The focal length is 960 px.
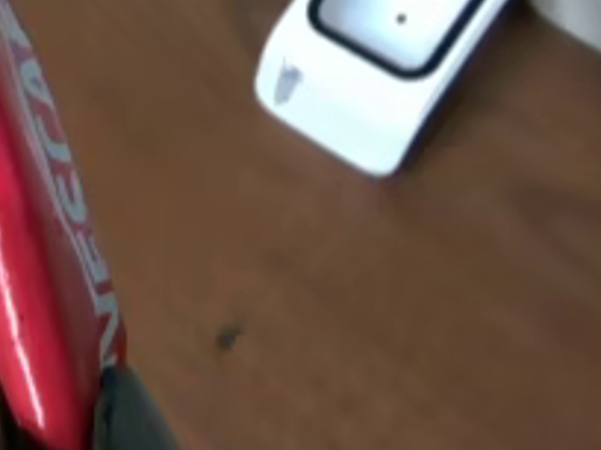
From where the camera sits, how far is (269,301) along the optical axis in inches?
20.16

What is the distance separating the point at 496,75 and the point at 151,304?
23.6 cm

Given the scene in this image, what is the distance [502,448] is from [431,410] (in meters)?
0.034

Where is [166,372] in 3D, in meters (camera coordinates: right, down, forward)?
(-0.068, 0.074, 0.491)

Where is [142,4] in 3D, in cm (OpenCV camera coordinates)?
(-9.4, -13.5, 57.6)

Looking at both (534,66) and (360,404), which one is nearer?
(360,404)

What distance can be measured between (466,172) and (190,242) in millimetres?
154

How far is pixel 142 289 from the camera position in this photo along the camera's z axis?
1.659ft

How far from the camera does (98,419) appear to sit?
84 millimetres

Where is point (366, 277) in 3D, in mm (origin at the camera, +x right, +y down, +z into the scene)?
(30, 26, 523)

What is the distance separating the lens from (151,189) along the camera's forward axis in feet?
1.732

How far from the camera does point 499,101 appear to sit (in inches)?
22.57

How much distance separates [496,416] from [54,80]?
11.41 inches

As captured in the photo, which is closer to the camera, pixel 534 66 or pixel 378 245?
pixel 378 245

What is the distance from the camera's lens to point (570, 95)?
58.0 cm

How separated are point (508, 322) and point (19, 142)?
1.502ft

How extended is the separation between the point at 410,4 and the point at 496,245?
0.132 m

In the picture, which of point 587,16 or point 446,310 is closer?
point 446,310

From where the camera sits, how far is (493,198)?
0.549m

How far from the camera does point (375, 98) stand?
50.1 centimetres

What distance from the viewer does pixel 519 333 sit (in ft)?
1.710
